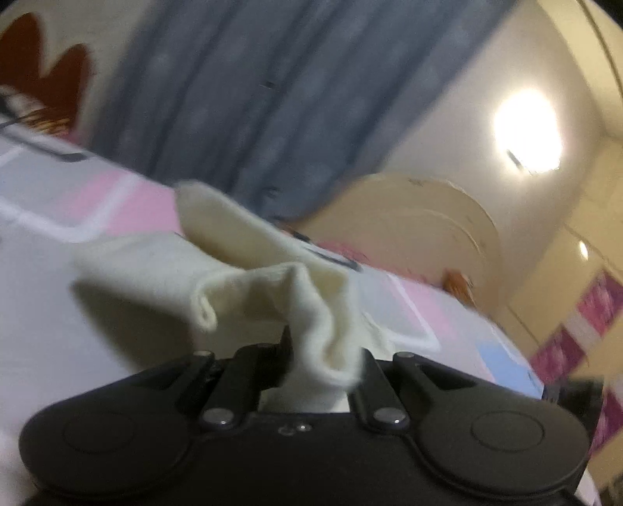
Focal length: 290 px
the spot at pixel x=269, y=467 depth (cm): 4
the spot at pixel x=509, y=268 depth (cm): 177
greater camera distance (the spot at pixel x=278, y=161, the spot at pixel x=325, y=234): spot at pixel x=325, y=234
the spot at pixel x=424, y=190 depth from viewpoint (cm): 145
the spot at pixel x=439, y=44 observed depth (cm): 104
